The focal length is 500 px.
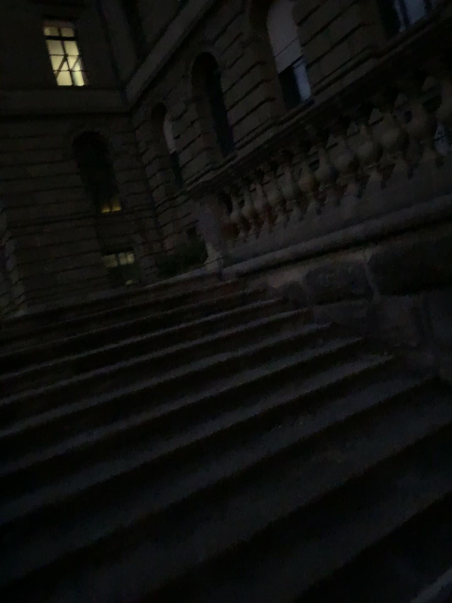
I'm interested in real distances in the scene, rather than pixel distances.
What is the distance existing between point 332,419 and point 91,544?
1675 millimetres

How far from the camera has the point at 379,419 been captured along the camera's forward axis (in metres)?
3.31

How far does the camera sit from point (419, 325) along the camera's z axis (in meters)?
3.75

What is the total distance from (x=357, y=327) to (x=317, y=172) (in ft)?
4.91

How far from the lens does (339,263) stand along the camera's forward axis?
4316 millimetres

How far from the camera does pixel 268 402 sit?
11.1ft

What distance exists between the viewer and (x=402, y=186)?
3.81 meters

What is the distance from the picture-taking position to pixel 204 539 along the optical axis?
7.74ft

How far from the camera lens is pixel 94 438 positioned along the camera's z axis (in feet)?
10.2

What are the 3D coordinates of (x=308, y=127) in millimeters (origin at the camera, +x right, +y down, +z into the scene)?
(753, -1510, 4492)

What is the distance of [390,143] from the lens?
3.87m

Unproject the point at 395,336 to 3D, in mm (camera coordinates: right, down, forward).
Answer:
(1342, 329, 3922)

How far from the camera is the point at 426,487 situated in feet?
8.61

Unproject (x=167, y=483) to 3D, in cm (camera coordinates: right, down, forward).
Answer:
(-32, 104, 275)

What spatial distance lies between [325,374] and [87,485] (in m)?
1.87
